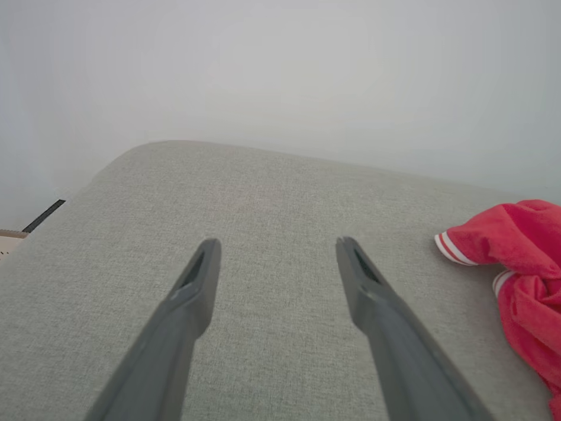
Query: The surface at (306, 109) closer than 300 mm to the lens? Answer yes or no.
Result: No.
Query: Depth to the surface at (295, 280), please. A rough figure will do.
Result: 250 mm.
Query: What is the depth separation between the surface at (13, 320) and the surface at (177, 173), the farther of the two? A rough figure will do.
Result: 161 mm.
Query: depth from camera for the surface at (379, 410)
A rough figure will do.
Result: 187 mm.
Query: Can you tell how far the surface at (272, 34) is from the camera? A rough figure will do.
Result: 483 mm.
Query: Find the distance between the surface at (99, 52) and the surface at (13, 320). A rough figure will do.
Result: 520 mm.
